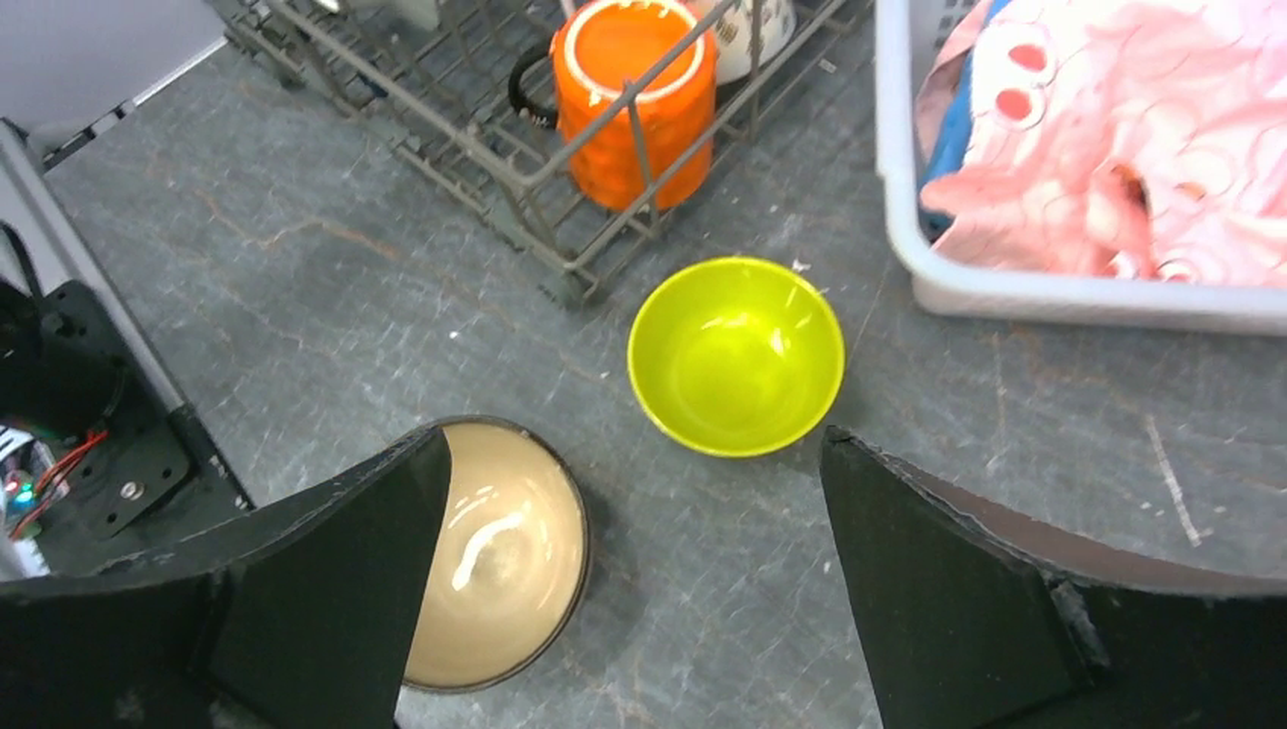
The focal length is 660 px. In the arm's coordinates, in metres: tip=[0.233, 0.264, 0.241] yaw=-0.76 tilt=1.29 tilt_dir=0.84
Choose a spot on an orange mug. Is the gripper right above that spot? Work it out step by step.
Orange mug: pixel (618, 34)
Where the gripper would land: (685, 559)
Error right in the picture ≈ -0.019 m
Error up in the picture ≈ 0.240 m
Picture right, in the arm's axes = (cos(yaw), sin(yaw)) = (cos(-0.76), sin(-0.76)) = (0.725, -0.689)
Picture up, in the arm's axes = (-sin(yaw), cos(yaw)) = (0.689, 0.725)
Move = error right × picture right + error up × picture up = -0.019 × (0.725, -0.689) + 0.240 × (0.689, 0.725) = (0.152, 0.187) m
Goal = tip + move = (0.233, 0.264) + (0.152, 0.187) = (0.385, 0.451) m
Length of the move = √(0.152² + 0.187²) = 0.241 m
Lined up (within 0.02 m)? 0.241 ≥ 0.02, so no
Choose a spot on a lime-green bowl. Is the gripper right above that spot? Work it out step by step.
Lime-green bowl: pixel (735, 356)
Where the gripper would land: (685, 559)
Error right in the picture ≈ 0.033 m
Error up in the picture ≈ 0.114 m
Picture right, in the arm's axes = (cos(yaw), sin(yaw)) = (cos(-0.76), sin(-0.76)) = (0.725, -0.689)
Picture up, in the arm's axes = (-sin(yaw), cos(yaw)) = (0.689, 0.725)
Move = error right × picture right + error up × picture up = 0.033 × (0.725, -0.689) + 0.114 × (0.689, 0.725) = (0.102, 0.060) m
Goal = tip + move = (0.233, 0.264) + (0.102, 0.060) = (0.335, 0.324) m
Length of the move = √(0.102² + 0.060²) = 0.118 m
Lined up (within 0.02 m)? 0.118 ≥ 0.02, so no
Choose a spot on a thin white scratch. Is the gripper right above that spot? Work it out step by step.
Thin white scratch: pixel (1155, 436)
Where the gripper would land: (685, 559)
Error right in the picture ≈ 0.259 m
Error up in the picture ≈ 0.060 m
Picture right, in the arm's axes = (cos(yaw), sin(yaw)) = (cos(-0.76), sin(-0.76)) = (0.725, -0.689)
Picture up, in the arm's axes = (-sin(yaw), cos(yaw)) = (0.689, 0.725)
Move = error right × picture right + error up × picture up = 0.259 × (0.725, -0.689) + 0.060 × (0.689, 0.725) = (0.229, -0.135) m
Goal = tip + move = (0.233, 0.264) + (0.229, -0.135) = (0.462, 0.129) m
Length of the move = √(0.229² + (-0.135)²) = 0.266 m
Lined up (within 0.02 m)? 0.266 ≥ 0.02, so no
